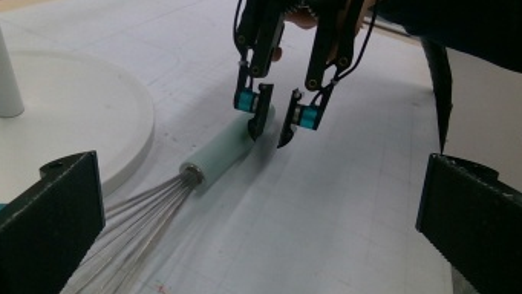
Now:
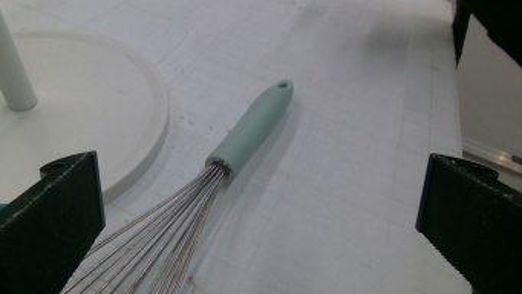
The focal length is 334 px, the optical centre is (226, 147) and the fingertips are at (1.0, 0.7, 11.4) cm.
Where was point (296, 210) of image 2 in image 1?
[273, 225]
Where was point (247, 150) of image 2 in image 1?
[223, 163]
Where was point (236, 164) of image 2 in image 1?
[210, 174]
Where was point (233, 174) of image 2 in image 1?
[206, 183]
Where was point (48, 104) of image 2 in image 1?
[34, 113]
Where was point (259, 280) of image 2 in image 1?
[233, 293]
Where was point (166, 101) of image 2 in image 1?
[151, 118]
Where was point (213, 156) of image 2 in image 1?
[187, 163]
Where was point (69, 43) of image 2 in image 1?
[63, 62]
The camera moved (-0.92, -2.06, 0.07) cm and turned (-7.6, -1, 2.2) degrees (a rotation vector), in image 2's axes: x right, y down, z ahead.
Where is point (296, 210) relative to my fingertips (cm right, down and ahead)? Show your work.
Same point in image 1: (273, 225)
Lens distortion: small
Without the rotation = (273, 225) rotated by (7.6, 1, -2.2) degrees = (280, 178)
Disparity in y = 178 - 210 = -32 px
Pixels from centre = 178 - 147 = 31 px
Depth = (focal length × move down - pixels from centre × move ahead) / disparity = (334 × (-2.06) - 31 × 0.07) / (-32) = (-688.04 - 2.17) / (-32) = -690.21 / (-32) = 21.6 cm
Right of the camera = (x - centre x) × depth / focal length = (296 - 226) × 21.6 / 334 = 4.5 cm
Down from the camera = (y - centre y) × depth / focal length = (210 - 147) × 21.6 / 334 = 4.1 cm
From the fingertips = (right, down, depth) - fingertips = (4.5, 4.1, 21.6) - (1.0, 0.7, 11.4) = (3.5, 3.4, 10.2) cm
Between the fingers? no
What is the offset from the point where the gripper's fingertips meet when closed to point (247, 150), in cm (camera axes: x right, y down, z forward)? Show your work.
Same point in image 1: (223, 163)
Lens distortion: small
Without the rotation = (223, 163) rotated by (7.6, 1, -2.2) degrees = (229, 119)
Disparity in y = 119 - 150 = -31 px
Pixels from centre = 119 - 147 = -28 px
Depth = (focal length × move down - pixels from centre × move ahead) / disparity = (334 × (-2.06) - (-28) × 0.07) / (-31) = (-688.04 - (-1.96)) / (-31) = -686.08 / (-31) = 22.1 cm
Right of the camera = (x - centre x) × depth / focal length = (247 - 226) × 22.1 / 334 = 1.4 cm
Down from the camera = (y - centre y) × depth / focal length = (150 - 147) × 22.1 / 334 = 0.2 cm
From the fingertips = (right, down, depth) - fingertips = (1.4, 0.2, 22.1) - (1.0, 0.7, 11.4) = (0.4, -0.5, 10.7) cm
Between the fingers? no
